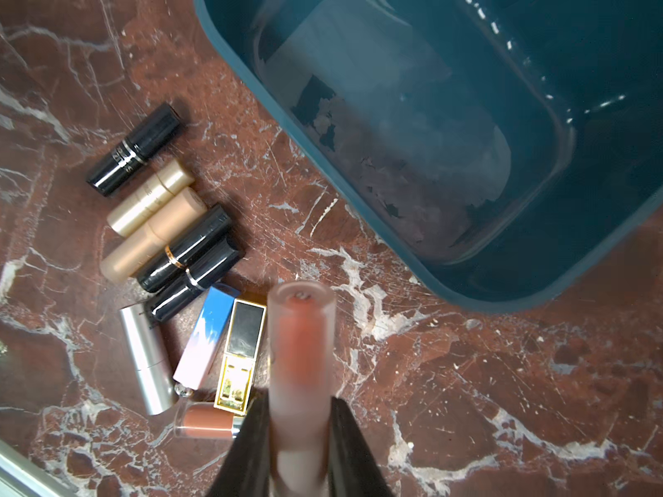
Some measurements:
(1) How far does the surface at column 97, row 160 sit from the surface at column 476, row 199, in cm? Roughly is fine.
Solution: 28
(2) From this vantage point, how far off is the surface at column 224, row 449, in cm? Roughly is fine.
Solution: 21
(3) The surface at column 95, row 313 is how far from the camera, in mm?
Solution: 197
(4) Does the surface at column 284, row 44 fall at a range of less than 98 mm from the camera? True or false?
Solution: False
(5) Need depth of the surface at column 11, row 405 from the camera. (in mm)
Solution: 196
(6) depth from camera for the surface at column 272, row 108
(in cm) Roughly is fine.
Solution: 14
